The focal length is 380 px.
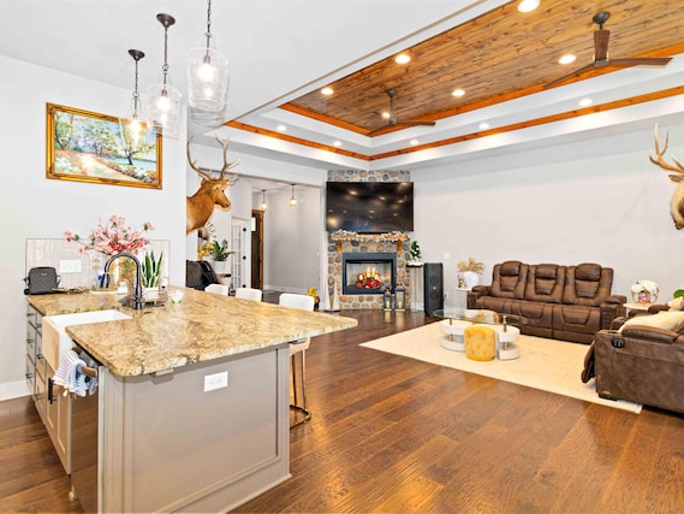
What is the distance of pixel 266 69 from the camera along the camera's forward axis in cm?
342

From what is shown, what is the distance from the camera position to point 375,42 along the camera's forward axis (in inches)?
116

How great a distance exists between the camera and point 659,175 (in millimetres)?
5213

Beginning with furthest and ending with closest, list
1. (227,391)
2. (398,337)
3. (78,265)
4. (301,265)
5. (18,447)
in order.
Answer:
1. (301,265)
2. (398,337)
3. (78,265)
4. (18,447)
5. (227,391)

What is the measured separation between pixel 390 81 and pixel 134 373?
4468 mm

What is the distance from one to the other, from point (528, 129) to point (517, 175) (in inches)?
39.5

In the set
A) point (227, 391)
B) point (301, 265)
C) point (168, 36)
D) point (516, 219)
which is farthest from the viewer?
point (301, 265)

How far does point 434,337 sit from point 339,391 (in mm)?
2397

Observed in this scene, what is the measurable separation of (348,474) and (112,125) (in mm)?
3798

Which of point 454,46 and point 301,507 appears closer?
point 301,507

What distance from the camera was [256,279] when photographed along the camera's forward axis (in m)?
11.7

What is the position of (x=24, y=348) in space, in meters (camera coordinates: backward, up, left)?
(-3.39, -0.80, 2.78)

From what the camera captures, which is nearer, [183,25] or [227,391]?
[227,391]

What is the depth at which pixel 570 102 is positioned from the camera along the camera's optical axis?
15.7 ft

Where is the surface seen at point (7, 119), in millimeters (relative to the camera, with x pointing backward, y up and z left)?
(-3277, 1161, 2825)

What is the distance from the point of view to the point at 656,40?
3.77 metres

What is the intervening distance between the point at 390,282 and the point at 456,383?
4.71 m

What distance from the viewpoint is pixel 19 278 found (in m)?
3.36

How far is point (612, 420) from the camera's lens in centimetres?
283

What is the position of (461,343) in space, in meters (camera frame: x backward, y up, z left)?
(-4.83, -1.11, -1.53)

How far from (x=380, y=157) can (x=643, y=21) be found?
4.84 meters

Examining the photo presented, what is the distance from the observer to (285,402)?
6.77 feet
